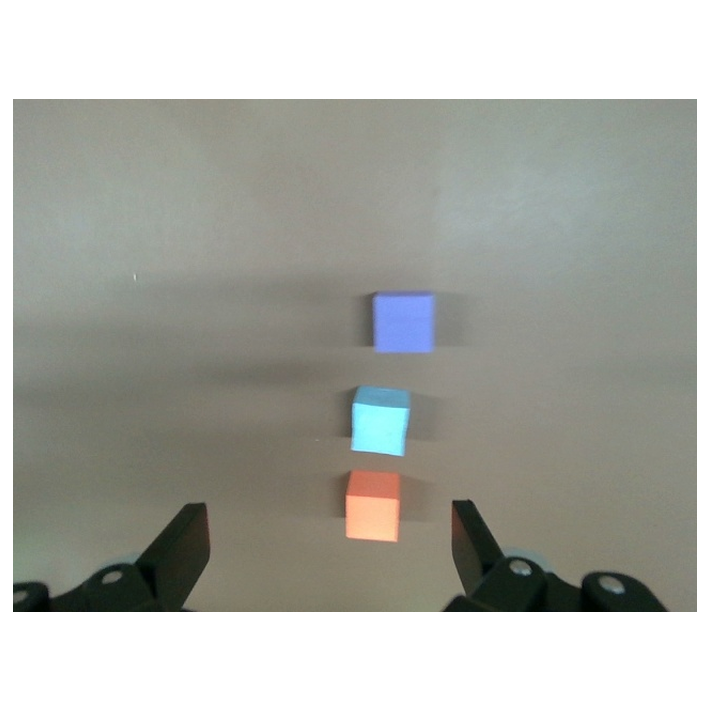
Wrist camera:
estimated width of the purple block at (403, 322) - 6.3 cm.
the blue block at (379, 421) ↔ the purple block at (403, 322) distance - 11.8 cm.
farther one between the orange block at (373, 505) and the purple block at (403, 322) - The orange block.
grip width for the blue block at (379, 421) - 6.4 cm.
